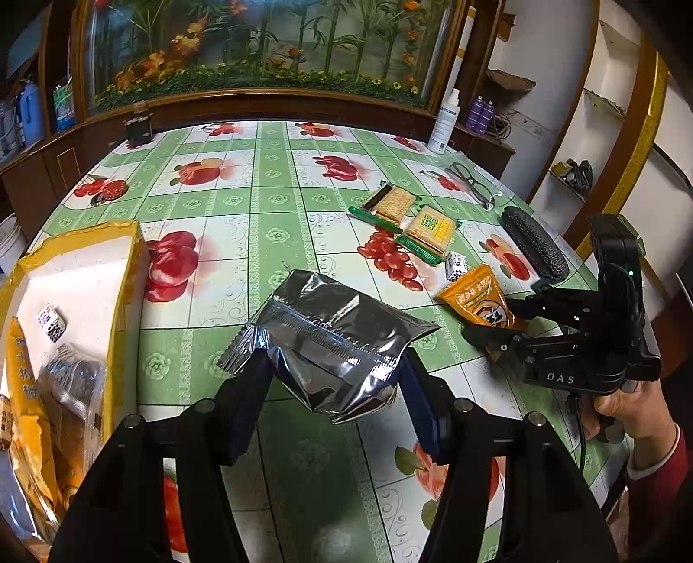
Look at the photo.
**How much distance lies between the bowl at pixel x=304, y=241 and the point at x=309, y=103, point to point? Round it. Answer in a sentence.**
No bowl in view, so I can't say.

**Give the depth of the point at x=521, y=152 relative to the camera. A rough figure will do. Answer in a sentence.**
That's 1209 millimeters.

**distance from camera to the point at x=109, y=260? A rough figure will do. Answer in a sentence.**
The point at x=109, y=260 sits about 179 millimeters away.

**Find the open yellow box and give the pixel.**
x=124, y=277

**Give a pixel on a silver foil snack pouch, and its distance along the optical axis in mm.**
x=334, y=334, 114 millimeters

